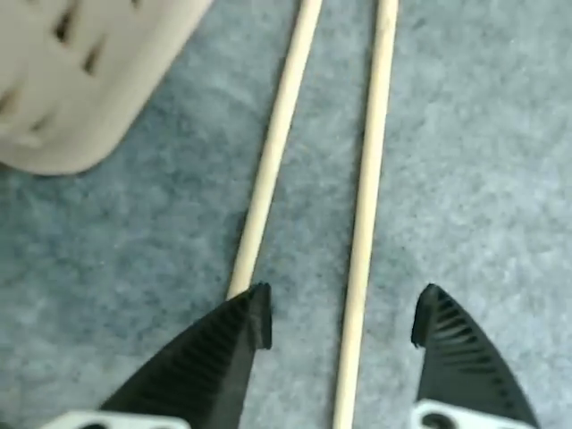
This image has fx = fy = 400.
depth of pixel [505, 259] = 16 cm
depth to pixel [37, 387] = 14 cm
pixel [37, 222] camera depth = 13 cm
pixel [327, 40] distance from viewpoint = 14 cm
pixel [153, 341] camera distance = 14 cm
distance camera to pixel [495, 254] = 16 cm
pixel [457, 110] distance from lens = 15 cm
